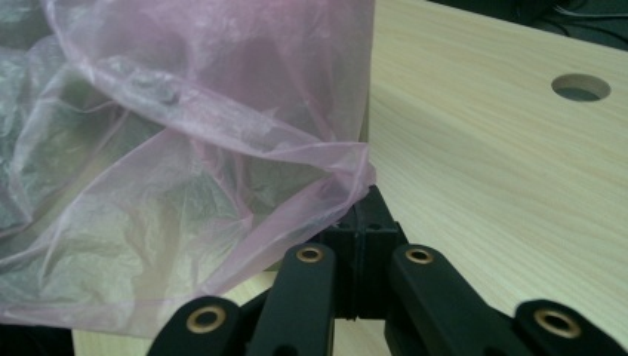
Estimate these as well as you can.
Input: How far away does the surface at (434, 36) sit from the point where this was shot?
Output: 45cm, roughly.
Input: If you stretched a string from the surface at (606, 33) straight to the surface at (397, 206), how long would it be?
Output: approx 185cm
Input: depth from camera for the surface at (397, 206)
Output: It's about 28cm away.
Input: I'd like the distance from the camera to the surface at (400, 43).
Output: 45cm from the camera.
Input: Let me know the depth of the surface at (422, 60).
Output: I'd say 42cm.
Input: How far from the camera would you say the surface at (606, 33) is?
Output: 145cm from the camera.
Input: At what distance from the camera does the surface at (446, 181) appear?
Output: 29cm, roughly.
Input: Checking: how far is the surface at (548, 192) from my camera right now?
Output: Its depth is about 26cm.
